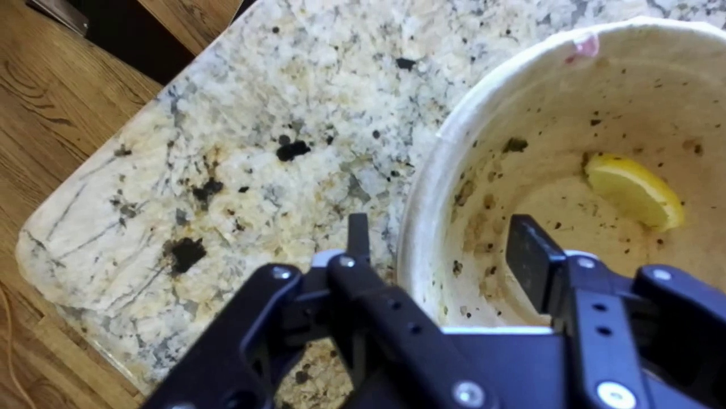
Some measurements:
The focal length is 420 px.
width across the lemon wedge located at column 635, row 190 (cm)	2.7
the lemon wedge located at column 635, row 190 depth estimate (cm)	21.1
